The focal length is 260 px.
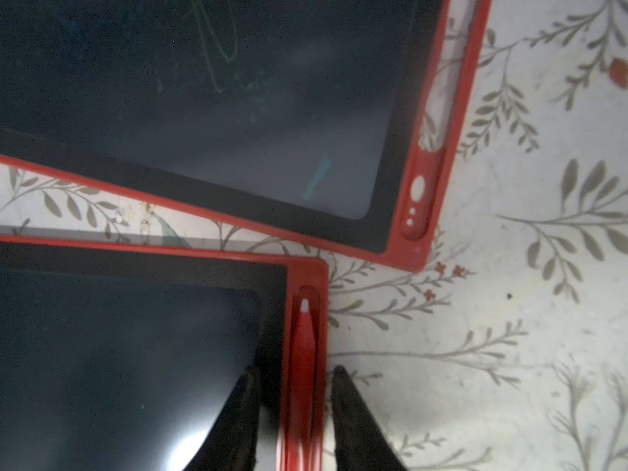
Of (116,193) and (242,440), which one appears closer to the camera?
(242,440)

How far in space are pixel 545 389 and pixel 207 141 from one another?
0.488ft

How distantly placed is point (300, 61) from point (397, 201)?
0.059 meters

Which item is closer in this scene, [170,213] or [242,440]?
[242,440]

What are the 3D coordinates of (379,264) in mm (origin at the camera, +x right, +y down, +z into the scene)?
(24, 10, 100)

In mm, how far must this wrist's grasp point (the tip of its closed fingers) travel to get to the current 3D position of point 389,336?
36

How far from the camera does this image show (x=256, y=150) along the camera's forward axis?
0.095 meters

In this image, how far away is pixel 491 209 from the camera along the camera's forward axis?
3.92 inches

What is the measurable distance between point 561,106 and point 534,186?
0.028 metres

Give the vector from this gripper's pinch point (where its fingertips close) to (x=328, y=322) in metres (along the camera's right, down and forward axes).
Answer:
(0.010, -0.019, 0.004)

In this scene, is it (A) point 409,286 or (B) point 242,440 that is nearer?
(B) point 242,440

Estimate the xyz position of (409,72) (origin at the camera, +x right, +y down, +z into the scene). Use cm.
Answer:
(3.4, -5.4, 9.5)

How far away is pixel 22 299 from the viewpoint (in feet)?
0.311

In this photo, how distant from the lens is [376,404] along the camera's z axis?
0.329 feet

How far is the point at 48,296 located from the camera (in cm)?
9.5

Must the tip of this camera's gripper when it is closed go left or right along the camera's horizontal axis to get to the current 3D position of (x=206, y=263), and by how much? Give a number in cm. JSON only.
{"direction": "left", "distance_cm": 3.5}

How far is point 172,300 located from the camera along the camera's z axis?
95 mm

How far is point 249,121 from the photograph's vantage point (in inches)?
3.75

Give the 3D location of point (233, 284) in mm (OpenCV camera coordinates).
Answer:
(-30, 17, 95)

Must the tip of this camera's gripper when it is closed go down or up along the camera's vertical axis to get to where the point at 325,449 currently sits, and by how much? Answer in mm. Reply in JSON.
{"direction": "down", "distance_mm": 25}

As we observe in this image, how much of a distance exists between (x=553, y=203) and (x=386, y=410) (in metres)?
0.093

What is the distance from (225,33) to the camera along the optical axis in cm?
9.5

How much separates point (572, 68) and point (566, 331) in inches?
3.45

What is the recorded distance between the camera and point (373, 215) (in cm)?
9.6

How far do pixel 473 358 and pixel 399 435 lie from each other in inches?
1.49
